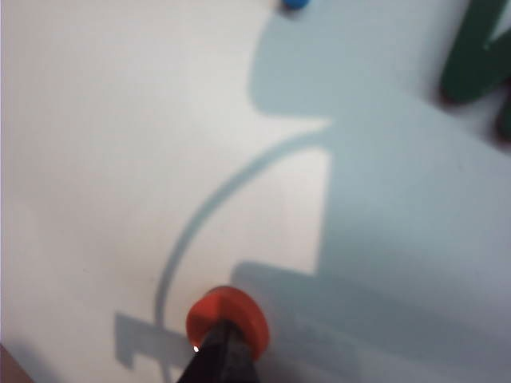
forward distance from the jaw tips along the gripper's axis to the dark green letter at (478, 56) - 0.006 m
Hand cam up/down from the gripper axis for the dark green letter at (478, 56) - up
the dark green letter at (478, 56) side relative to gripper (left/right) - right
